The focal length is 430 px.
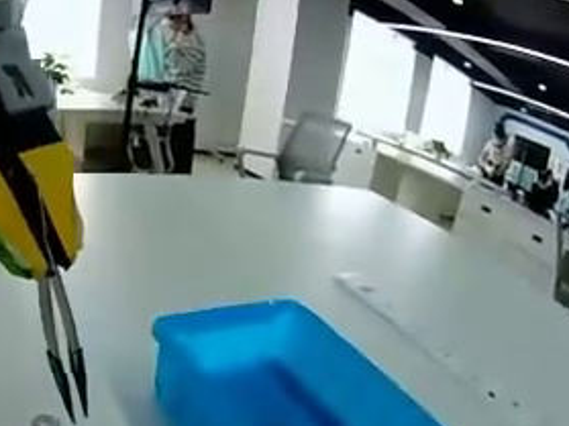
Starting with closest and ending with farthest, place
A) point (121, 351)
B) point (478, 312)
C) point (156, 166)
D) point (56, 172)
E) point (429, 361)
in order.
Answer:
point (56, 172)
point (121, 351)
point (429, 361)
point (478, 312)
point (156, 166)

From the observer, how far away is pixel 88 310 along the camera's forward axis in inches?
12.60

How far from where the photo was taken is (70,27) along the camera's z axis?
3591 mm

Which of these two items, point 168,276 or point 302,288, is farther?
point 302,288

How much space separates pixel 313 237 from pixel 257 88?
410.0 cm

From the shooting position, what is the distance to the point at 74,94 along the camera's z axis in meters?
2.873

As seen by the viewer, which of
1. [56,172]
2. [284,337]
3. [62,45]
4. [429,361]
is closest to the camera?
[56,172]

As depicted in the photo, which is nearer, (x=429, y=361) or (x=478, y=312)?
(x=429, y=361)

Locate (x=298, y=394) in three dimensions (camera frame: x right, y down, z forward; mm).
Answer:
(15, 127, 292)

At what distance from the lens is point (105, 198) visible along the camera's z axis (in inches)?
24.10

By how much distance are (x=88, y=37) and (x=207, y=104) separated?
1.435m

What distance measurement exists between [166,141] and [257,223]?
6.266ft

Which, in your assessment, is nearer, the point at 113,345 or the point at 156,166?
the point at 113,345

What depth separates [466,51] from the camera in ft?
18.950

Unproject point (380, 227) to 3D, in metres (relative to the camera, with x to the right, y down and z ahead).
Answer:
(0.194, 0.021, 0.860)

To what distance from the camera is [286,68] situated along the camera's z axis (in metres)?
4.214

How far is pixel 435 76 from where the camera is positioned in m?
5.887

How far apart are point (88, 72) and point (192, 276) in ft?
13.457

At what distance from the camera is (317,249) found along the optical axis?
2.011 feet

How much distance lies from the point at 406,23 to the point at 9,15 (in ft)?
20.039

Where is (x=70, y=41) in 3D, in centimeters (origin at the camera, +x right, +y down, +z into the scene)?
(-188.7, -178.6, 363.1)

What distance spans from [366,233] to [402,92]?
17.928 feet

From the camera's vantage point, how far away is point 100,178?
718 mm
